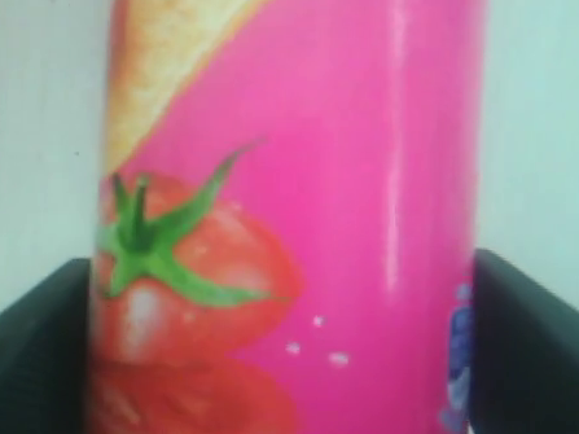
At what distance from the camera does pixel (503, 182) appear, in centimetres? Roughly 20.2 centimetres from the viewpoint.
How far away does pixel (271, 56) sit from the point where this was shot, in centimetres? I'd estimate 8.7 centimetres.
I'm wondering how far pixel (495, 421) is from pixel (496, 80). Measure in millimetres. About 115 millimetres, straight-line.
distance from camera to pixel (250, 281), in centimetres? 8.9 centimetres.
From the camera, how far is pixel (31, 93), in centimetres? 17.7 centimetres or so.
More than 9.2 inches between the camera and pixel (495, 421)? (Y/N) N
